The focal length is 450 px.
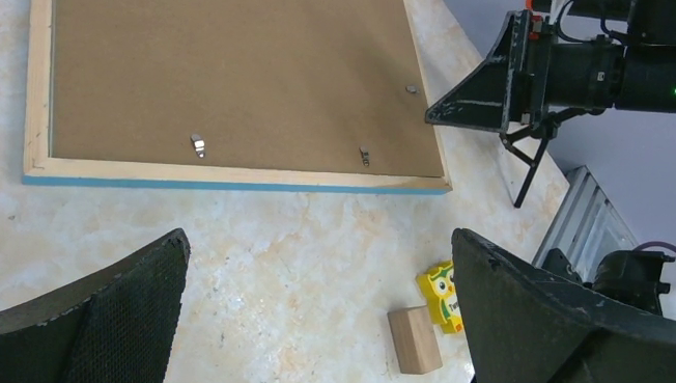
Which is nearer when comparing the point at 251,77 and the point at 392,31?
the point at 251,77

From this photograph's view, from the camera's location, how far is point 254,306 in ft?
1.259

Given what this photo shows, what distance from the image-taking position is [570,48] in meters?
0.391

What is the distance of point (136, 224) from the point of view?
1.141ft

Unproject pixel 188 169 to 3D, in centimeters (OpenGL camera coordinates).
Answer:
(-12.6, 1.8, -37.0)

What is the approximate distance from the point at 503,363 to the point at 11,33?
407 mm

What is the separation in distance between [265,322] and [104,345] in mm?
309

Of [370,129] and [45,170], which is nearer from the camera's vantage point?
[45,170]

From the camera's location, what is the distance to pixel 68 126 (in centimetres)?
33.1

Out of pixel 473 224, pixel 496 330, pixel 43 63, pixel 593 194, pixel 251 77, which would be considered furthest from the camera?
pixel 593 194

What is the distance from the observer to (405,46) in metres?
0.586

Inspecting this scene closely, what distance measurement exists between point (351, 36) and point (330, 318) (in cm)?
32.5

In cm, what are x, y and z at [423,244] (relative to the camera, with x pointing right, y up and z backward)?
(9.7, -6.0, -52.0)

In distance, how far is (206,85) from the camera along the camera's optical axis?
1.342 feet

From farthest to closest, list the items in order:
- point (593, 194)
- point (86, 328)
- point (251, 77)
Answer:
point (593, 194), point (251, 77), point (86, 328)

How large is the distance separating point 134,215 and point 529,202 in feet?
1.785

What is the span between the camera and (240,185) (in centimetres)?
39.8

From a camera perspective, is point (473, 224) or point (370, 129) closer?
point (370, 129)

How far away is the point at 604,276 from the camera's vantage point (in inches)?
20.21

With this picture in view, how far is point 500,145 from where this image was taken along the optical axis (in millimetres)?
669

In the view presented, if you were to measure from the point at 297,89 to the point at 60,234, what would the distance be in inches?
10.04

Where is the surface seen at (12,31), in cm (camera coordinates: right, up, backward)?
(-25.6, 12.5, -33.6)

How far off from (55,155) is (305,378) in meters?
0.270
